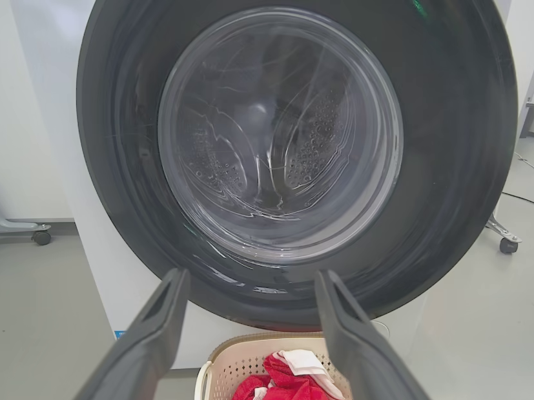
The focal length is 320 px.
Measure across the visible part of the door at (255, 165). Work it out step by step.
Real span ≈ 45.9 cm
Edge pixels: (86, 165), (510, 165)
Span in pixels = 510 - 86 = 424 px
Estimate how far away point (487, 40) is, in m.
0.242
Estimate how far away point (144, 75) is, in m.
0.363
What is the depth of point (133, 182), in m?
0.415
